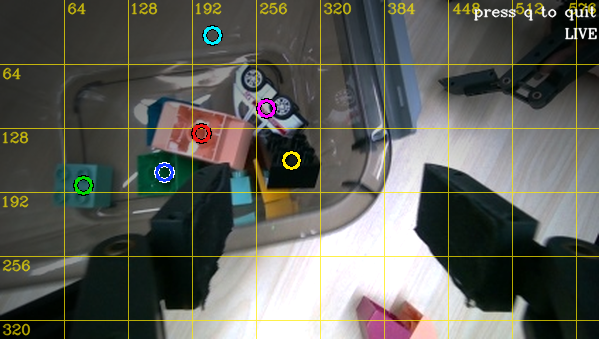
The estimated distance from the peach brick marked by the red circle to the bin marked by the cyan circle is 11.3 cm.
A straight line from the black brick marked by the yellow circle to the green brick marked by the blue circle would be 10.2 cm long.
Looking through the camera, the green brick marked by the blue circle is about 22.6 cm away.
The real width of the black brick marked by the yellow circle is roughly 3.0 cm.
